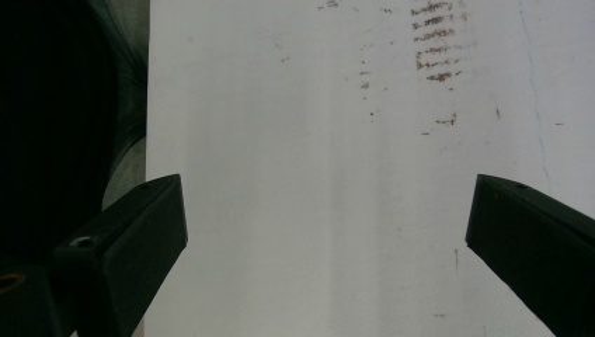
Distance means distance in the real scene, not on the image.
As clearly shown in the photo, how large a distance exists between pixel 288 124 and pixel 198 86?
0.278ft

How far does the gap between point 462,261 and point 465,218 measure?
0.030 m

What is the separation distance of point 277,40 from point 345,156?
0.365 ft

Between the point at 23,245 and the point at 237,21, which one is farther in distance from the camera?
the point at 23,245

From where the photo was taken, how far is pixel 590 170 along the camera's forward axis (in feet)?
0.664

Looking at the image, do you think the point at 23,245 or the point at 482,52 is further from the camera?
the point at 23,245

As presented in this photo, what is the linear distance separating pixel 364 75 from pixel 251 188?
12.3 cm

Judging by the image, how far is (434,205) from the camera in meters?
0.216

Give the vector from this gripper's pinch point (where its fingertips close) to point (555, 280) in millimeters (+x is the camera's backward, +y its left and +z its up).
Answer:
(45, -48, -18)

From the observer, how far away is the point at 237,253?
0.234 metres

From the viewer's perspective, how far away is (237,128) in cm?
24.6

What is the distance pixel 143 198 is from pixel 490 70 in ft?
0.792

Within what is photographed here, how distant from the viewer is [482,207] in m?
0.090

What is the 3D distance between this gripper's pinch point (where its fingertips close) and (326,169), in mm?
119

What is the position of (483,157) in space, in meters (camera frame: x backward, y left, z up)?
(-0.214, -0.131, 0.007)

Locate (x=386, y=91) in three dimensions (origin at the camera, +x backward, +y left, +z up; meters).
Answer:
(-0.230, -0.068, 0.057)

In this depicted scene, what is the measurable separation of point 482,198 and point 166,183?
9.2 centimetres

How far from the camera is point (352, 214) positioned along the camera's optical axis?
224mm

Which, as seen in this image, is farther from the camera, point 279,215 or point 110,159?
point 110,159

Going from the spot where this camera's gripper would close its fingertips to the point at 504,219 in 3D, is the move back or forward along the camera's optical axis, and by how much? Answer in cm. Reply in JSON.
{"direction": "back", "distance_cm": 3.1}

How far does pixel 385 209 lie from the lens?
0.221 metres

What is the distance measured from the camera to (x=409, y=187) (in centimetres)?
22.0

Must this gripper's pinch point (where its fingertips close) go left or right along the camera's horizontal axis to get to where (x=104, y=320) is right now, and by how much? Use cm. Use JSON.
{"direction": "left", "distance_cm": 4.7}

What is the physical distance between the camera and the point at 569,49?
0.213m

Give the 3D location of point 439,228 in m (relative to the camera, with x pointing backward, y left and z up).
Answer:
(-0.213, -0.100, -0.042)

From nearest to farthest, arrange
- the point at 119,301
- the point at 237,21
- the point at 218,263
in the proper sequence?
the point at 119,301 → the point at 218,263 → the point at 237,21

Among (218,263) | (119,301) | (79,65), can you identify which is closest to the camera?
(119,301)
